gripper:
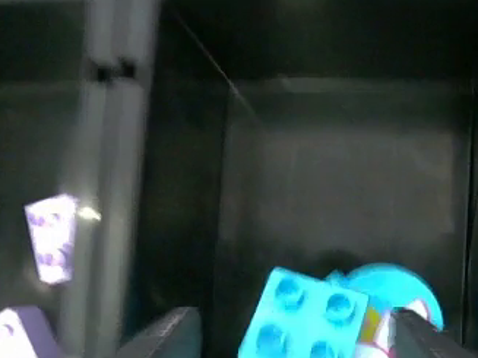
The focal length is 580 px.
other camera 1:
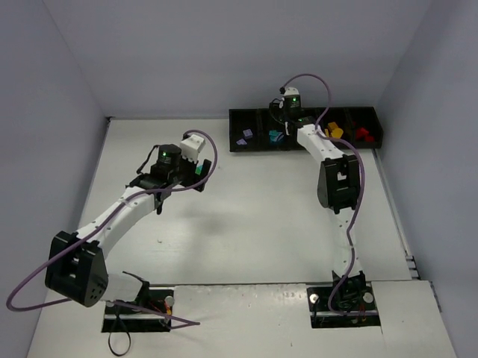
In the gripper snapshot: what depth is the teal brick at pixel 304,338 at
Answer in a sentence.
From where the picture was taken, the teal brick at pixel 304,338 is about 16.9 cm away.
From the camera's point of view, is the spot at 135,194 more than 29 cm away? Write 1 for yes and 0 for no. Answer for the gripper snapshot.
0
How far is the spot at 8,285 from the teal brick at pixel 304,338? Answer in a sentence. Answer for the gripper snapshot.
The distance of the spot at 8,285 from the teal brick at pixel 304,338 is about 14.8 cm.
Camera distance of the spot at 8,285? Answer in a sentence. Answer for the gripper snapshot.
The depth of the spot at 8,285 is 25.6 cm.
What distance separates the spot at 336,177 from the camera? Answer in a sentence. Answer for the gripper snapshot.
Along the camera's viewing axis, the spot at 336,177 is 22.8 cm out.
